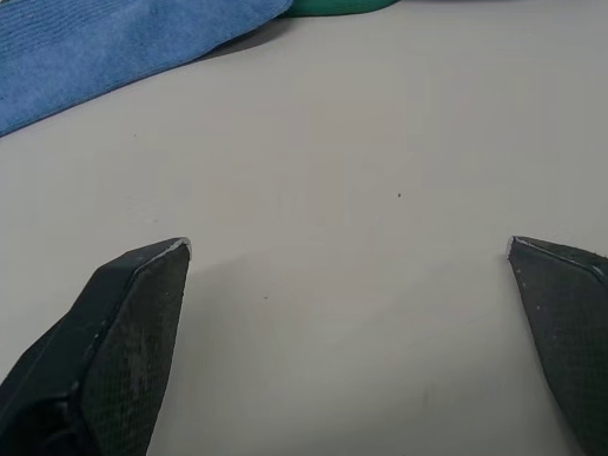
The blue socks at [84, 35] appear at a camera distance of 18.9 cm.
In camera coordinates, point [572, 380] has a depth of 7.6 cm.
Point [252, 34] has a depth from the camera of 20.3 cm.
Straight-line distance, point [572, 380] to the blue socks at [84, 35]: 20.5 cm.
Judging by eye, point [476, 332] is 9.9 cm from the camera.
Of point [126, 404] and point [331, 397], the camera is closer to point [126, 404].
The scene depth at point [331, 272] is 11.2 cm.
